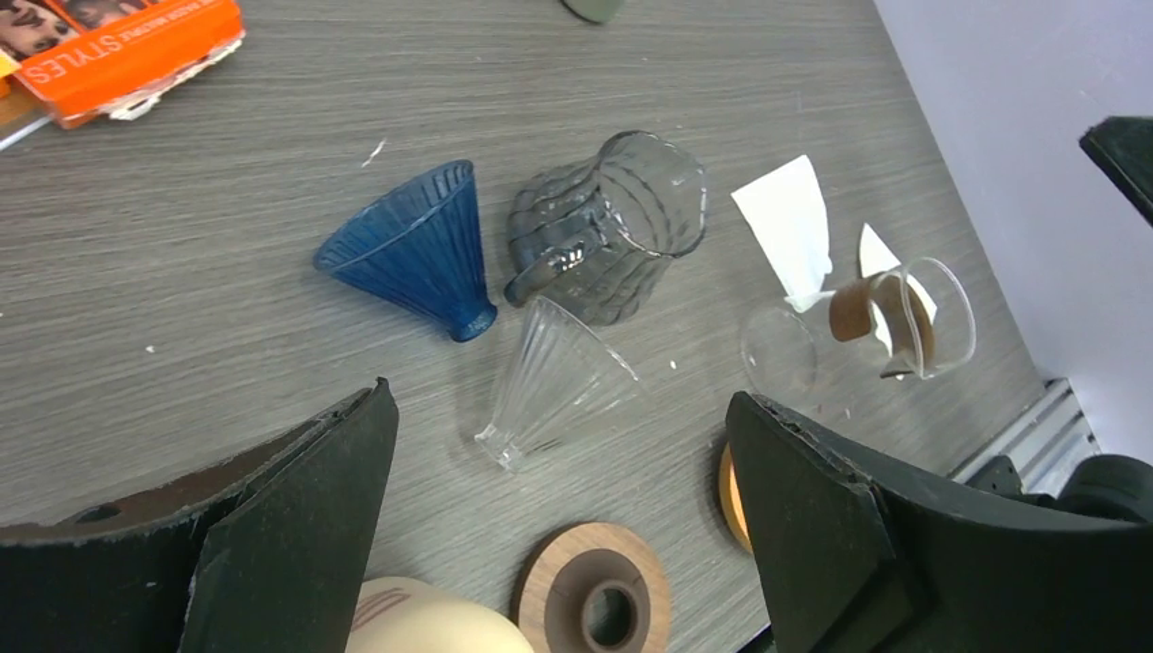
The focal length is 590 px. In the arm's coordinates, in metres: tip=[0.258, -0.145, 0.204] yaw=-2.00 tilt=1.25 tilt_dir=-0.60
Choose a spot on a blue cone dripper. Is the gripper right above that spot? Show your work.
Blue cone dripper: pixel (401, 252)
Spot straight below the gripper: (397, 469)
Offset right in the image ≈ -0.021 m
Offset up in the image ≈ 0.092 m
Image right, in the arm's axes = (cos(yaw), sin(yaw)) = (cos(-2.00), sin(-2.00)) = (-0.416, -0.909)
Image up, in the arm's axes = (-sin(yaw), cos(yaw)) = (0.909, -0.416)
Move = offset right × image right + offset up × image up = -0.021 × (-0.416, -0.909) + 0.092 × (0.909, -0.416) = (0.092, -0.019) m
New position = tip + move = (0.258, -0.145) + (0.092, -0.019) = (0.350, -0.164) m
Length of the move = √(0.092² + (-0.019)²) = 0.094 m
Lined up (within 0.02 m)? 0.094 ≥ 0.02, so no
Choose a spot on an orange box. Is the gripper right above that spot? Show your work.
Orange box: pixel (121, 48)
Spot straight below the gripper: (397, 469)
Offset right in the image ≈ -0.151 m
Offset up in the image ≈ 0.176 m
Image right, in the arm's axes = (cos(yaw), sin(yaw)) = (cos(-2.00), sin(-2.00)) = (-0.416, -0.909)
Image up, in the arm's axes = (-sin(yaw), cos(yaw)) = (0.909, -0.416)
Move = offset right × image right + offset up × image up = -0.151 × (-0.416, -0.909) + 0.176 × (0.909, -0.416) = (0.223, 0.064) m
New position = tip + move = (0.258, -0.145) + (0.223, 0.064) = (0.481, -0.081) m
Length of the move = √(0.223² + 0.064²) = 0.232 m
Lined up (within 0.02 m)? 0.232 ≥ 0.02, so no
